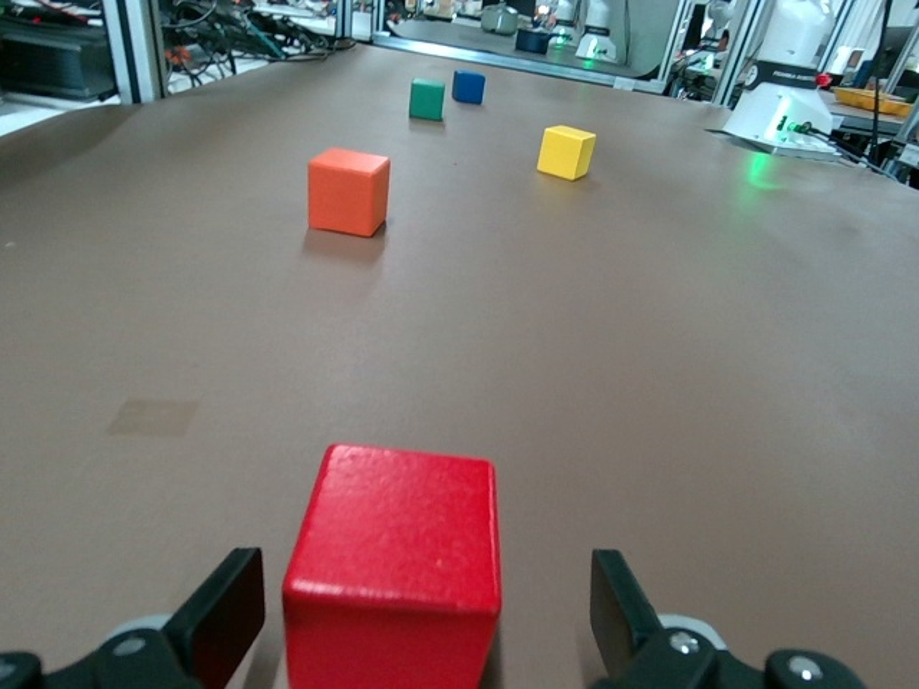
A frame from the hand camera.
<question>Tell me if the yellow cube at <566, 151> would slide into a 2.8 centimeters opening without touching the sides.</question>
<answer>No.</answer>
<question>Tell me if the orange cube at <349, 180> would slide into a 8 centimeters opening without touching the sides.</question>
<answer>Yes.</answer>
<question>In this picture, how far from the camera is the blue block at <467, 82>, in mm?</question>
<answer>1037 millimeters.</answer>
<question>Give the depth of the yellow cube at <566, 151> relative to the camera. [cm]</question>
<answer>64.9 centimeters.</answer>
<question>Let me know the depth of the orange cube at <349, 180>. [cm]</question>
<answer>39.3 centimeters.</answer>
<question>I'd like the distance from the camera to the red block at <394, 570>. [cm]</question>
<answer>13.1 centimeters.</answer>
